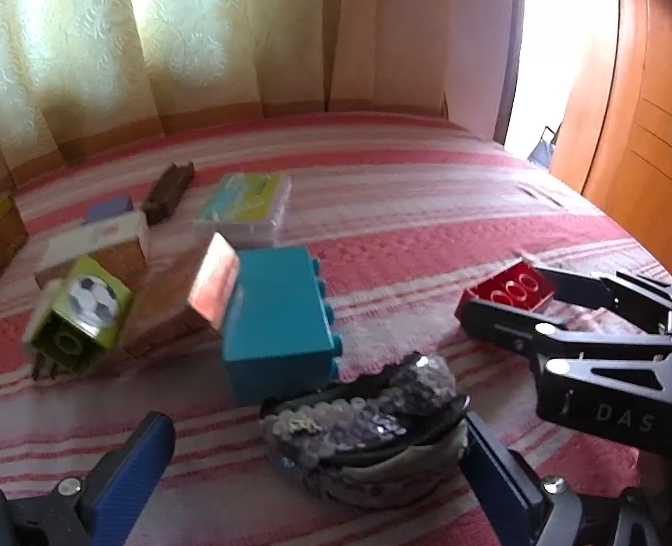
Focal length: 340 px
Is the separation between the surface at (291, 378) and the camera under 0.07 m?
no
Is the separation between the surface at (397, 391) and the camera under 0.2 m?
yes
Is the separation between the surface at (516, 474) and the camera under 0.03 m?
no
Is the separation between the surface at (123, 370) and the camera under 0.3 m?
yes
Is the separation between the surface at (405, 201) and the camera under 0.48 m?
yes
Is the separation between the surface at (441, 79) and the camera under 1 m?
yes
